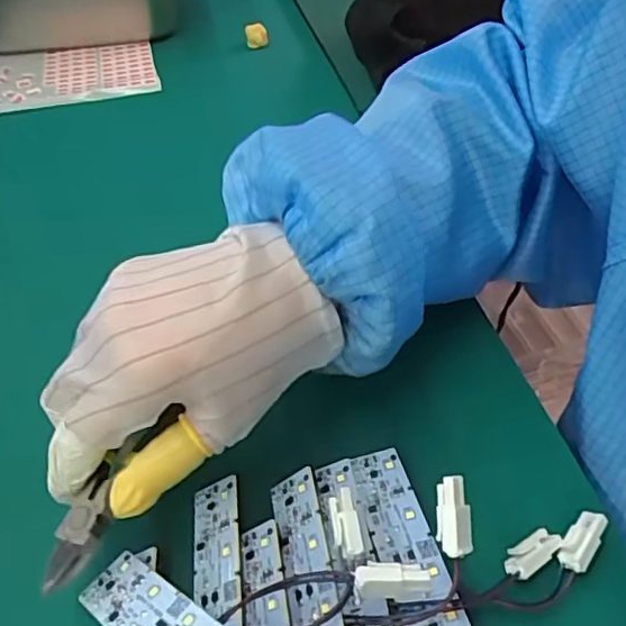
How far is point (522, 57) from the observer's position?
12.74 inches

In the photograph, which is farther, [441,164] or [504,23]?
[504,23]

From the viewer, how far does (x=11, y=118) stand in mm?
509

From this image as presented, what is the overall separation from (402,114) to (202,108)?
0.939 ft

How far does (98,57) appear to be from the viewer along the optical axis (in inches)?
22.19

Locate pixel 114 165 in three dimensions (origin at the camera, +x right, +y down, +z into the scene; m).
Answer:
(-0.179, -0.133, 0.554)

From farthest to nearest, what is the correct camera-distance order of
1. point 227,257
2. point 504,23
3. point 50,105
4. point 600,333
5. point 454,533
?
point 50,105 > point 504,23 > point 600,333 > point 227,257 > point 454,533

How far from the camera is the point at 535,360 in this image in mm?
853

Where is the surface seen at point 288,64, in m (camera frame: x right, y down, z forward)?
(-0.023, -0.227, 0.565)

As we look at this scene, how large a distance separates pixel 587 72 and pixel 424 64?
10.1 cm

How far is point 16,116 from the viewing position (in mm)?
510

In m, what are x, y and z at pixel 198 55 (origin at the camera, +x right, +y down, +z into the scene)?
(-0.105, -0.235, 0.561)

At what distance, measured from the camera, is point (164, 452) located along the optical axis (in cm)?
23.3

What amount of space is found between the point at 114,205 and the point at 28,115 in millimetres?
106

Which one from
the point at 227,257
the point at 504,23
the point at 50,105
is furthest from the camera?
the point at 50,105

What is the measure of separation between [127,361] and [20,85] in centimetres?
42.8

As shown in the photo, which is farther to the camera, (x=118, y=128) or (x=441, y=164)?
(x=118, y=128)

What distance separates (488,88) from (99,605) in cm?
30.2

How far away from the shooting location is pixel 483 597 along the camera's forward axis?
249 millimetres

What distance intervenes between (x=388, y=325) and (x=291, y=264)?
0.044 metres

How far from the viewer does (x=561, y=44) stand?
1.058 ft

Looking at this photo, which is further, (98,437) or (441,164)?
(441,164)

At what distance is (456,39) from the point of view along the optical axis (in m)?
0.344
